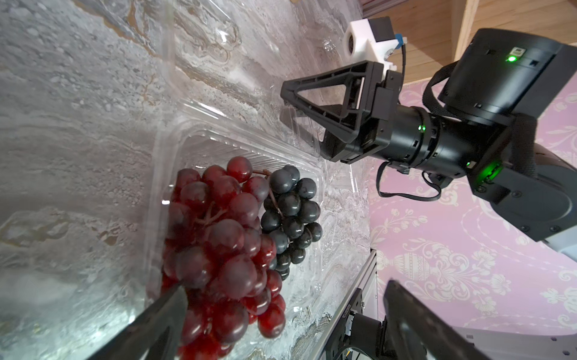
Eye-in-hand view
Should the TCP slide left or right to align with the container seen at (199, 140)? -> left
up or down in the cam view to aim at the container seen at (199, 140) -> up
